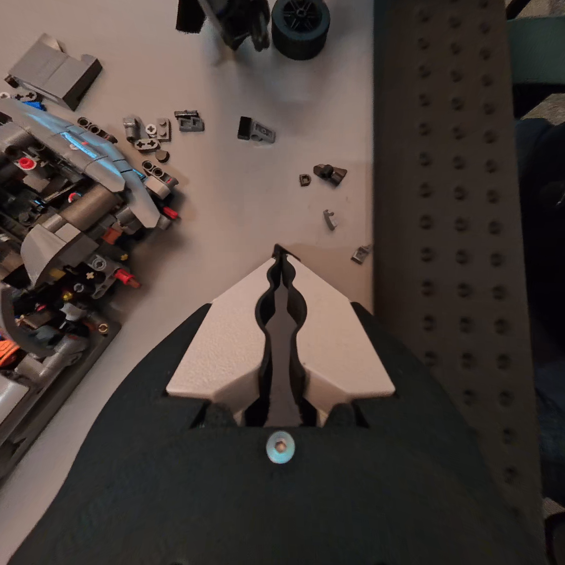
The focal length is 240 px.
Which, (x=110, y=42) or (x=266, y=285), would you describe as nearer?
(x=266, y=285)

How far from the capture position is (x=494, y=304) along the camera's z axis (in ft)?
0.494

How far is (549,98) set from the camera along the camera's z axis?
90.4 cm

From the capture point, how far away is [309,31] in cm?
17.2

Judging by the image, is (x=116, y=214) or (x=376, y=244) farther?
(x=376, y=244)

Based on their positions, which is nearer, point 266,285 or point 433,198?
point 266,285

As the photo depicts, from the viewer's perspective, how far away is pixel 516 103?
1.128 feet

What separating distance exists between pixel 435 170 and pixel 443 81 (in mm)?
66

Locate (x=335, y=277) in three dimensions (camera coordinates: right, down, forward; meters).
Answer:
(0.037, -0.003, 0.168)

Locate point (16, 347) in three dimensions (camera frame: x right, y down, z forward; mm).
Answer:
(-147, 36, 131)

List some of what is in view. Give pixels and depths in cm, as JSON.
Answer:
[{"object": "black wheel", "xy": [301, 28], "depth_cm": 17.3}, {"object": "grey table", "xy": [244, 198], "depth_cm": 17.0}, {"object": "dark studded panel", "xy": [443, 244], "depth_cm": 15.3}]

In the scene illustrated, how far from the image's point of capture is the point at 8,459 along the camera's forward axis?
5.17 inches

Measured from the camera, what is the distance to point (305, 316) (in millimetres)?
89

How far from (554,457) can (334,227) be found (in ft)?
1.116

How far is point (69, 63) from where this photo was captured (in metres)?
0.164

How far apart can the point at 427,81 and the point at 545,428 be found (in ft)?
1.136

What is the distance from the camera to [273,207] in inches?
6.70

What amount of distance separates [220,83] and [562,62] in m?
0.428
